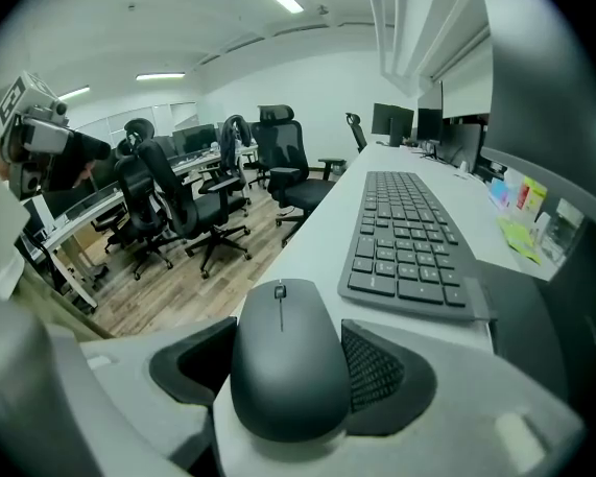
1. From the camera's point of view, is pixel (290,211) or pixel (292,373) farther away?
pixel (290,211)
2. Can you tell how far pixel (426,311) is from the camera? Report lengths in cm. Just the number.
9.3
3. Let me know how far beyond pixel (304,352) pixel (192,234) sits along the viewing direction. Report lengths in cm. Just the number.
89.6
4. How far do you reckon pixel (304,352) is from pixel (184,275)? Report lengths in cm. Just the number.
150.0
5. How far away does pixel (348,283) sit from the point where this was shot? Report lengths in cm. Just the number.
12.3
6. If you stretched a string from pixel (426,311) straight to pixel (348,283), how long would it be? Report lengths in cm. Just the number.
6.4
